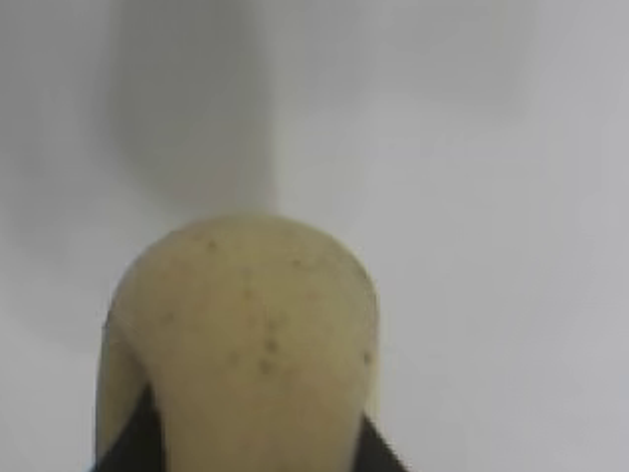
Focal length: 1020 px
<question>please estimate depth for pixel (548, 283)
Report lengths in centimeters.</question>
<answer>18.4 centimeters</answer>
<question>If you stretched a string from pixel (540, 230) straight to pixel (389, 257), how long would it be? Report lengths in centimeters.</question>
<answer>2.6 centimeters</answer>
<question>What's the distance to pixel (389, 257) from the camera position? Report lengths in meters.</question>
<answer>0.182 meters</answer>
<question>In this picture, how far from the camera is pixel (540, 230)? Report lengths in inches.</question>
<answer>7.1 inches</answer>
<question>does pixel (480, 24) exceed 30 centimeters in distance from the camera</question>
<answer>Nope</answer>
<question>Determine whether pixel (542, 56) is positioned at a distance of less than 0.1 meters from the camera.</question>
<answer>Nope</answer>
